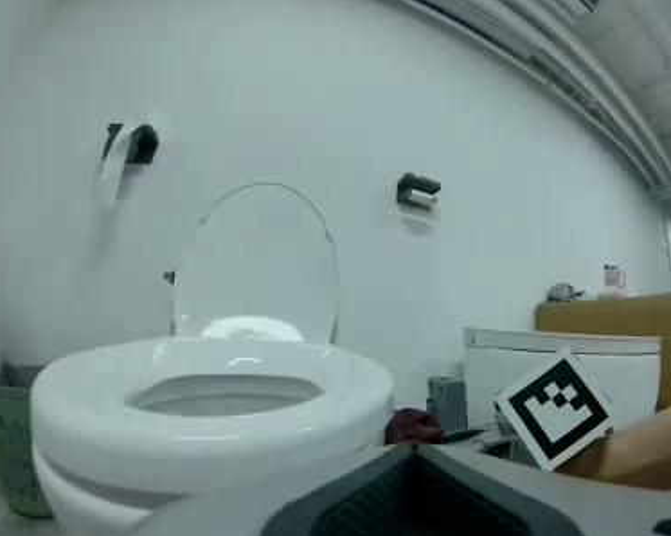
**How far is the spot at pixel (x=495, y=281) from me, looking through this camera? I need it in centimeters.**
119.2 cm

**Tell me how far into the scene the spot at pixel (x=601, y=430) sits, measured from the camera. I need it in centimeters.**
9.8 cm

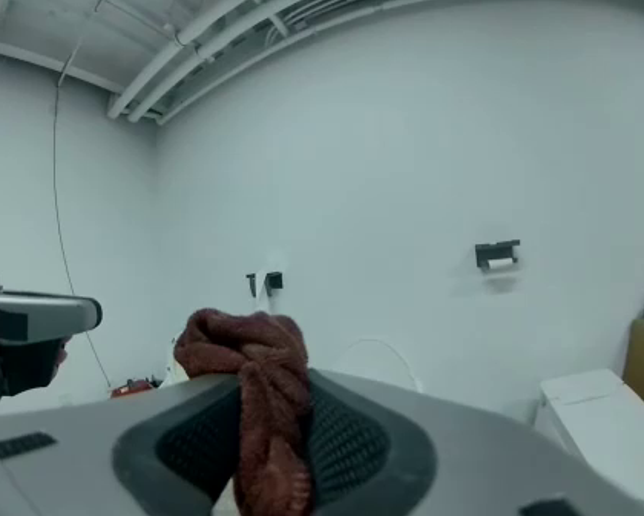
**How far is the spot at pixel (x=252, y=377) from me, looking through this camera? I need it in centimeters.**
9.1 cm

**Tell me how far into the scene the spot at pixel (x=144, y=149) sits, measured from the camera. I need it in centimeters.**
156.4 cm

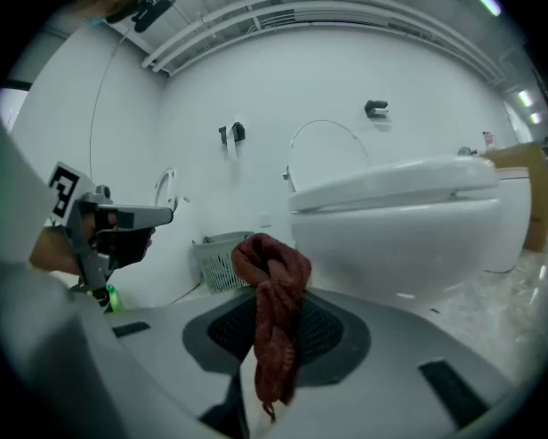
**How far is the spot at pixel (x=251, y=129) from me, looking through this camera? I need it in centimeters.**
93.6 cm

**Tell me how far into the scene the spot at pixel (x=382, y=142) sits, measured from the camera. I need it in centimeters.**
74.0 cm

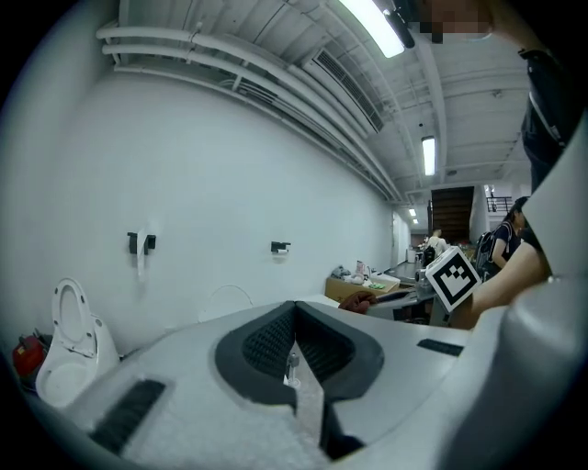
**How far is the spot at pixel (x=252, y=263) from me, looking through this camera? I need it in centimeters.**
121.3 cm

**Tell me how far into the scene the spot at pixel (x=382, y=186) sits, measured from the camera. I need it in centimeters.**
300.1 cm

